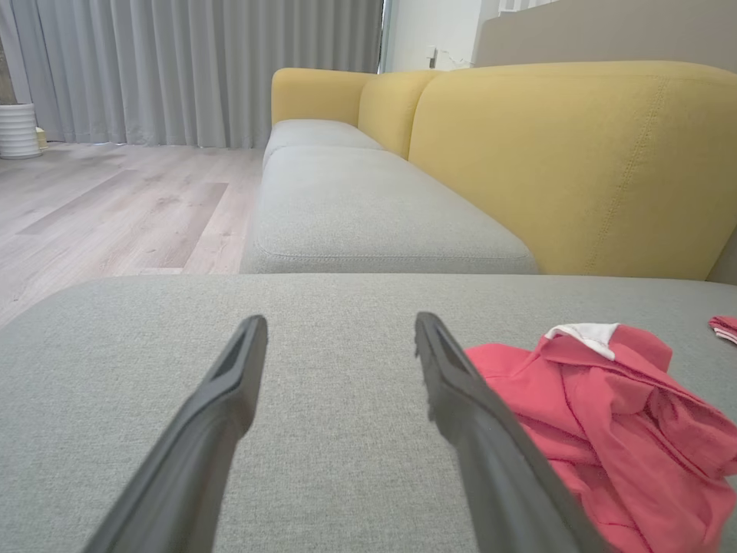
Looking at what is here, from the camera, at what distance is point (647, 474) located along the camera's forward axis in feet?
0.653

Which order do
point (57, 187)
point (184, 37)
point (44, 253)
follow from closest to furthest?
point (44, 253) → point (57, 187) → point (184, 37)

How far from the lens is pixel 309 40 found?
10.933ft

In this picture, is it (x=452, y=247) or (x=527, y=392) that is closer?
(x=527, y=392)

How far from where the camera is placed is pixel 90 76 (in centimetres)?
307.5

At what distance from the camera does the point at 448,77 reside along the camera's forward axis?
1.391 m

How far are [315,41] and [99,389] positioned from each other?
3777mm

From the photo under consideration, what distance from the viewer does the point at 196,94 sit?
330.1 centimetres

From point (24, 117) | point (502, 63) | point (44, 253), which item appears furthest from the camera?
point (24, 117)

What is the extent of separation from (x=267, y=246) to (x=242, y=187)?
70.47 inches

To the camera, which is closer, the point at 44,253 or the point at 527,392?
the point at 527,392

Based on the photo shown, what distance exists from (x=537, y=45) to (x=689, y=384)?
1.371 metres

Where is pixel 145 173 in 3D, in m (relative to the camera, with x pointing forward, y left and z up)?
(2.395, 1.483, 0.685)

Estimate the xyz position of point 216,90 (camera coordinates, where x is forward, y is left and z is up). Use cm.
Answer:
(331.7, 136.3, 167.8)

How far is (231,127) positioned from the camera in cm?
349.6

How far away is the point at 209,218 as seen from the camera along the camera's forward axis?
1.737m

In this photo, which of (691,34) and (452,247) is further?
(691,34)

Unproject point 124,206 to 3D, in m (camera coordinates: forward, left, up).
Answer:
(1.775, 1.212, 0.352)

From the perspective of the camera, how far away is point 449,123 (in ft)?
4.200

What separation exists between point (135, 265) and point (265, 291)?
42.16 inches

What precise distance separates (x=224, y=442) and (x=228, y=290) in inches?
15.19

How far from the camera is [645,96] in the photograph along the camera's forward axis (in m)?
0.630

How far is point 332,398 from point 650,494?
0.196 meters
